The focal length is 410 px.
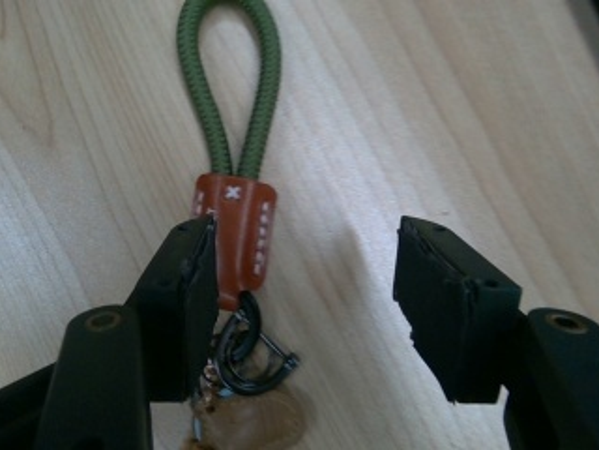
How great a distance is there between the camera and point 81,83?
0.422ft

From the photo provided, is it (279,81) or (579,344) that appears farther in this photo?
(279,81)

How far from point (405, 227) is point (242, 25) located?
3.45 inches

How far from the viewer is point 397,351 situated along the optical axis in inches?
5.24

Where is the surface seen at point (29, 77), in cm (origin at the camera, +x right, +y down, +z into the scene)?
(-8.9, -4.8, 12.7)

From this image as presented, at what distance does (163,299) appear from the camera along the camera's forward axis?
68 mm

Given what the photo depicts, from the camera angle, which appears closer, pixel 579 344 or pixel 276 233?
pixel 579 344

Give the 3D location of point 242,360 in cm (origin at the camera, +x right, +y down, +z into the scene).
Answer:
(-1.7, 4.1, 12.3)

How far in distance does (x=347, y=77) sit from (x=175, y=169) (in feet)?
0.211

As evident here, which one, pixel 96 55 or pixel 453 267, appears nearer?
pixel 453 267

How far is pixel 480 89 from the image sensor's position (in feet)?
0.457

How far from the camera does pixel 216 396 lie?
12.3 centimetres

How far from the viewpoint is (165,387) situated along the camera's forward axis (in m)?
0.072

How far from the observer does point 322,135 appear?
0.441ft

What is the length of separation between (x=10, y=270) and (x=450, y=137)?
150 mm

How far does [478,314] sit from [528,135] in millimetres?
94

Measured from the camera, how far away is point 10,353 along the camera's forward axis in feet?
0.404

